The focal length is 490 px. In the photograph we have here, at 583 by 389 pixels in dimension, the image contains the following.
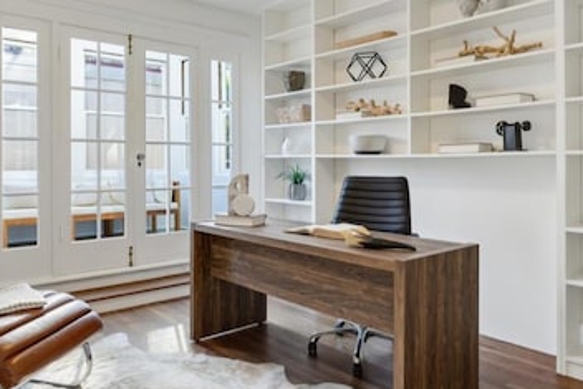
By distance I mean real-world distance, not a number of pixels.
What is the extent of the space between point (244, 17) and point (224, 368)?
3.42 meters

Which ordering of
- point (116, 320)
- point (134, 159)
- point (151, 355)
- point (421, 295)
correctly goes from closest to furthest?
point (421, 295), point (151, 355), point (116, 320), point (134, 159)

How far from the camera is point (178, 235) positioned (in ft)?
14.2

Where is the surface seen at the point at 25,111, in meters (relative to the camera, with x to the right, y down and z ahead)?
(-1.96, -0.61, 3.38)

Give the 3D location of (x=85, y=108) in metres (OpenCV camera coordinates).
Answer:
(-1.64, -0.68, 3.68)

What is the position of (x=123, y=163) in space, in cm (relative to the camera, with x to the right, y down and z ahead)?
(-141, -26, 393)

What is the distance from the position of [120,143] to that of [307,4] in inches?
82.4

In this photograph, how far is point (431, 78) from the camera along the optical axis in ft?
11.2

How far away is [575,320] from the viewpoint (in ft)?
9.00

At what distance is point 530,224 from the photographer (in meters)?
3.04

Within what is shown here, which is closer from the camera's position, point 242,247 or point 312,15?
point 242,247

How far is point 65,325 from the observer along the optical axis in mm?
2067

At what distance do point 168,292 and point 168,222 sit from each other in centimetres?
64

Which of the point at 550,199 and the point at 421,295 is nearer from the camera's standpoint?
the point at 421,295

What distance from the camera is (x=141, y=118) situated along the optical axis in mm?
4000

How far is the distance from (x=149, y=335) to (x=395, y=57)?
266cm

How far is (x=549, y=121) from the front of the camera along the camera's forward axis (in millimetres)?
2951

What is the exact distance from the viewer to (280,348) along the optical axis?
2.87m

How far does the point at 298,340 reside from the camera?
9.88 feet

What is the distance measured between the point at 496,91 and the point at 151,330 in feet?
8.77

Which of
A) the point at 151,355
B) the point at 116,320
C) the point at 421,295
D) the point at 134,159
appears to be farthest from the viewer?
the point at 134,159

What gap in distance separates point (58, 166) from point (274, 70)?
2.11m

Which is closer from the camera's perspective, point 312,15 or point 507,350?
point 507,350
